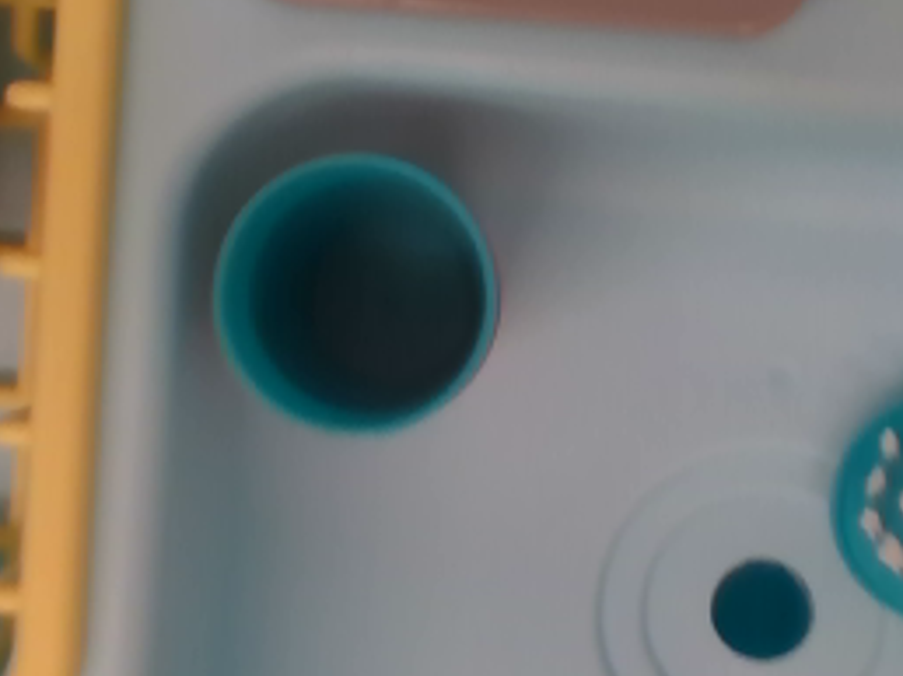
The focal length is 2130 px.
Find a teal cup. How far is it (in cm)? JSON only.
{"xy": [355, 292], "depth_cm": 36.6}
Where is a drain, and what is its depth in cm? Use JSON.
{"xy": [743, 642], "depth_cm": 38.0}
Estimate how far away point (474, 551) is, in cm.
38.0
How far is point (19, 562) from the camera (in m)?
0.324
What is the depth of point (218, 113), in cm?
31.9
